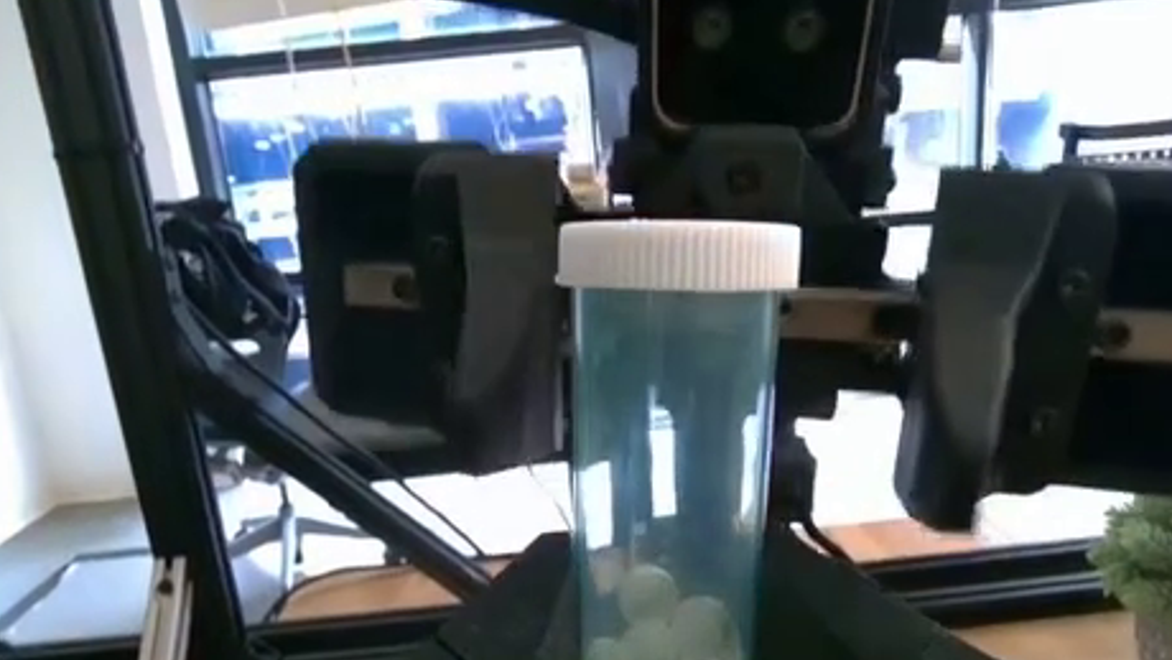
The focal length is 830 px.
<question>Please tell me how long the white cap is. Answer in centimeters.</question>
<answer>Maybe 2.7 centimeters.</answer>
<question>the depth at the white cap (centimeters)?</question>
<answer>It's roughly 8.6 centimeters from the lens.</answer>
